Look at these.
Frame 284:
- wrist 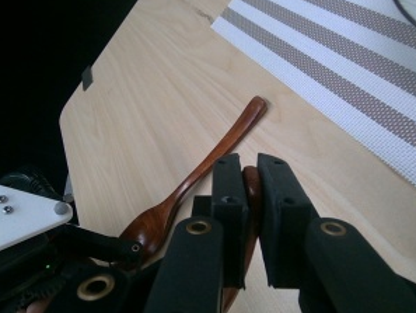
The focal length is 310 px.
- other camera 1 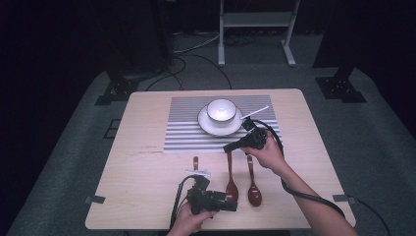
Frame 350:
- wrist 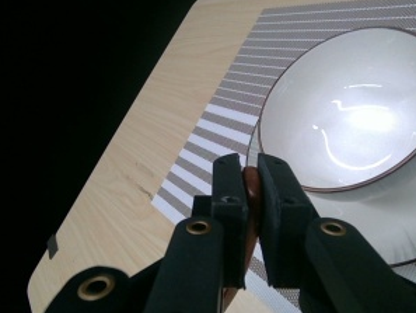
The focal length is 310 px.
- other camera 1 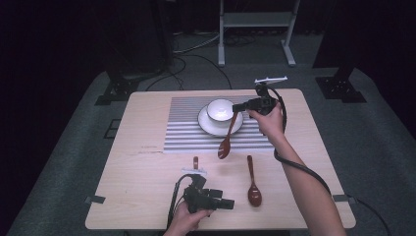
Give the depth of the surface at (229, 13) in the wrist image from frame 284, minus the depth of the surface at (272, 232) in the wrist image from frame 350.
0.215 m.
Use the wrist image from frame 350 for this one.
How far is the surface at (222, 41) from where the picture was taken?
0.445 m.
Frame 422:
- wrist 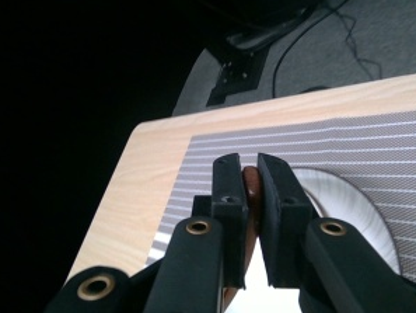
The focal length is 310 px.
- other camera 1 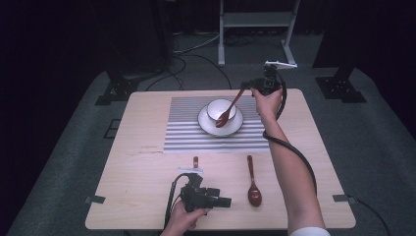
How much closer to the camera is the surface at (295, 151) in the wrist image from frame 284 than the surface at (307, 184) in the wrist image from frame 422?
0.073 m.
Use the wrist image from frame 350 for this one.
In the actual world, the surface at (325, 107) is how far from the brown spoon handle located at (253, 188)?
0.162 m.
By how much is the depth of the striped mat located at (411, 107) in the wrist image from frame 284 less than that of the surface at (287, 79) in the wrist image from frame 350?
0.065 m.
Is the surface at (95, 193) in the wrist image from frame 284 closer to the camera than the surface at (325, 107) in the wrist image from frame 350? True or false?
False.
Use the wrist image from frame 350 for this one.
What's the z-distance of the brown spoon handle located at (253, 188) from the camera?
0.094 m.
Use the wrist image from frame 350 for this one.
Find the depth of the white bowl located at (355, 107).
0.223 m.
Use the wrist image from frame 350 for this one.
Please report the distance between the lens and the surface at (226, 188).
0.085 m.
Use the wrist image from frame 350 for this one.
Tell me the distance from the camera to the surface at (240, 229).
0.077 m.
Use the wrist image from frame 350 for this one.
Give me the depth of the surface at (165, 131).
0.443 m.
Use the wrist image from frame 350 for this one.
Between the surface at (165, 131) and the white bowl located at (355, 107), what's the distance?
0.278 m.
